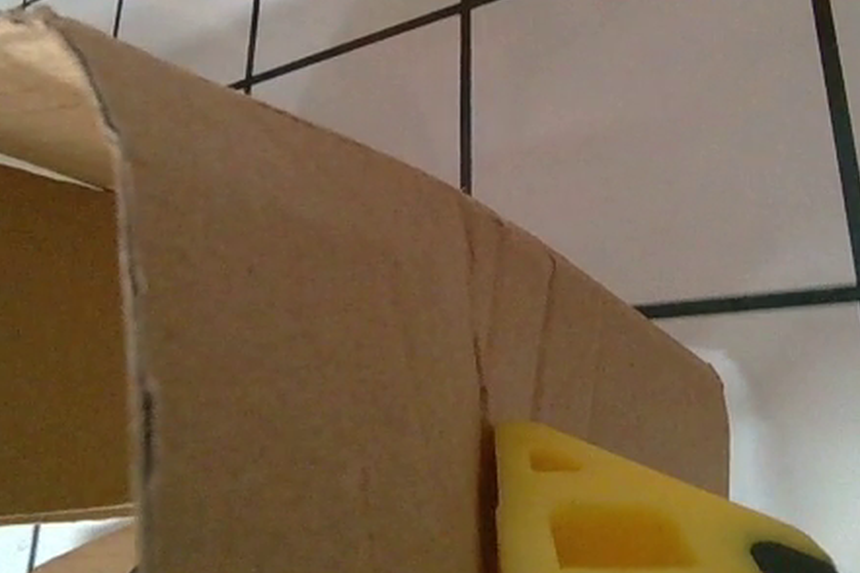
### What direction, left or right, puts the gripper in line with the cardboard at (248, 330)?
left

